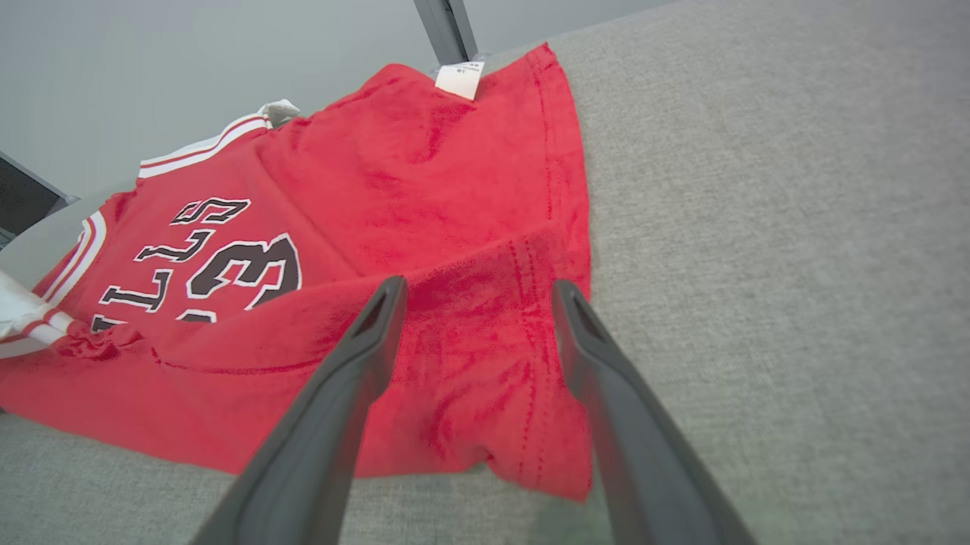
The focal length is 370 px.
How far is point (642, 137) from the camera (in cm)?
16.9
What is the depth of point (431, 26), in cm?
51.4
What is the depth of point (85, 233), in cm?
28.8
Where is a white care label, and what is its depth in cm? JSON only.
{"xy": [459, 76], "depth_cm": 22.2}
